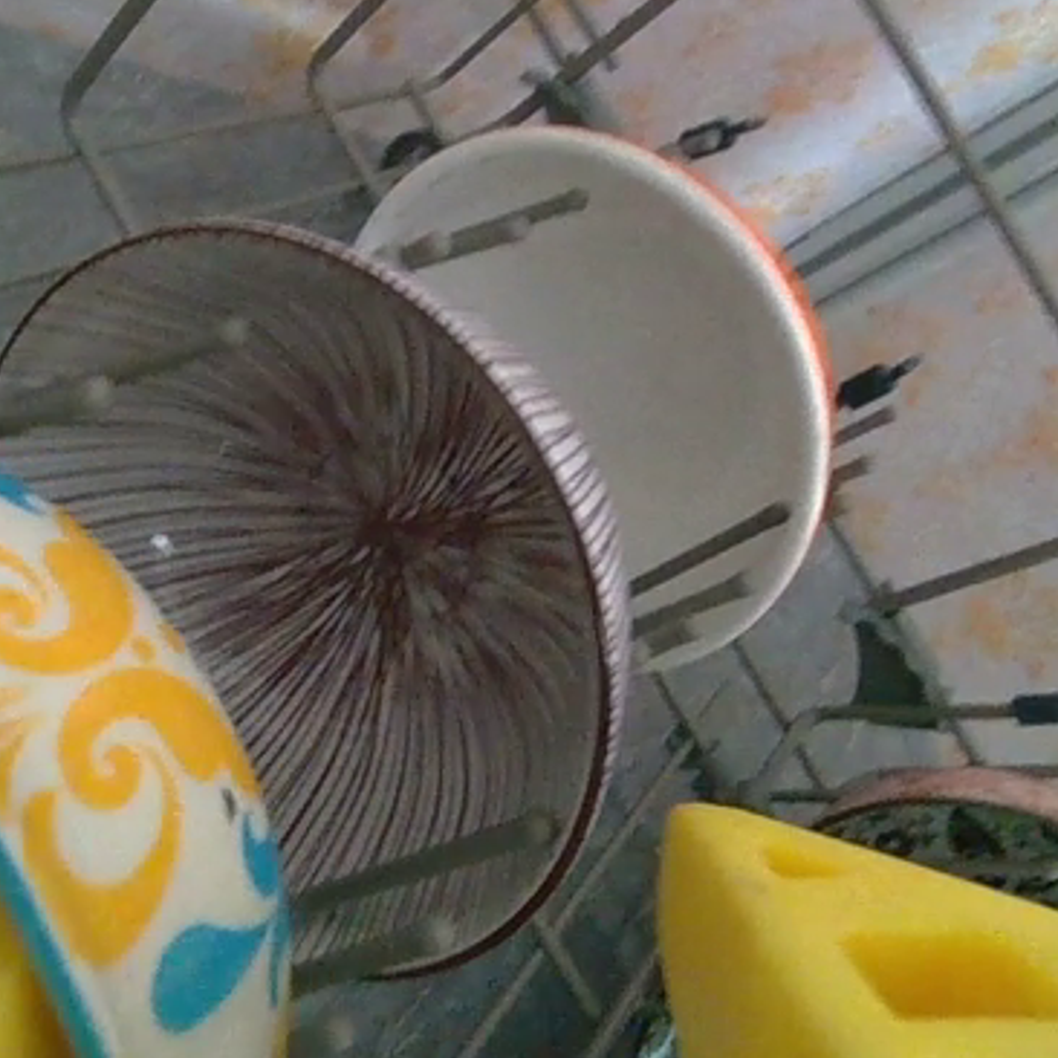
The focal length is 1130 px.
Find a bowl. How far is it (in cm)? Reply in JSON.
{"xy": [357, 501], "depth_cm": 19.3}
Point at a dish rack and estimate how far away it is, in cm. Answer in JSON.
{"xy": [909, 677], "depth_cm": 33.3}
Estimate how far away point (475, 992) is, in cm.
28.0
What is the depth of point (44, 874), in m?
0.062
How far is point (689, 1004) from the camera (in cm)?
8.7
